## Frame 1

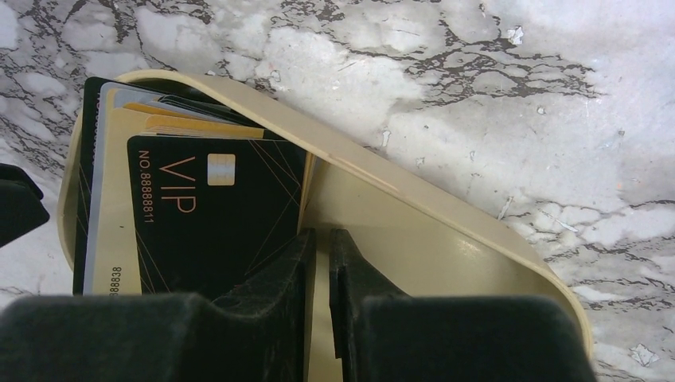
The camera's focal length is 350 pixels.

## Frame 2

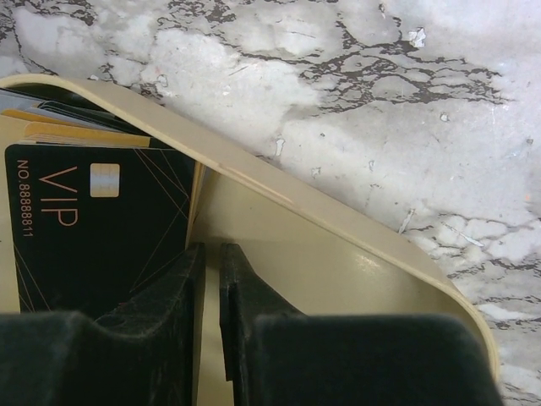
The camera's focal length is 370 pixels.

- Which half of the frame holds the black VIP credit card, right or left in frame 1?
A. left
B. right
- A
